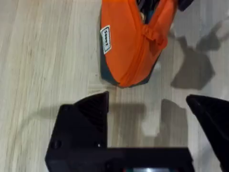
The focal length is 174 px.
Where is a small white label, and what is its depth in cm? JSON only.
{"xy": [106, 39], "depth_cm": 25.0}
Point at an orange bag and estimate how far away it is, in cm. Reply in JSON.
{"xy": [132, 45], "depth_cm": 20.9}
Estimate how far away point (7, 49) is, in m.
0.287
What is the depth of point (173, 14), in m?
0.218
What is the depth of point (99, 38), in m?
0.298
